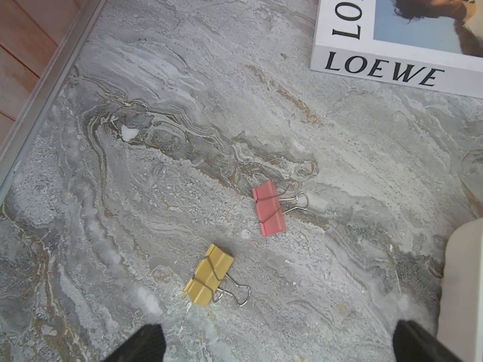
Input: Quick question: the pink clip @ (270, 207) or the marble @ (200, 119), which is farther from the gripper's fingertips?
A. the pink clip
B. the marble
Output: B
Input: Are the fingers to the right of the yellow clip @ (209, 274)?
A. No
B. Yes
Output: B
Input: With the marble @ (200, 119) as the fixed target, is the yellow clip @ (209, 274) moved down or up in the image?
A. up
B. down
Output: A
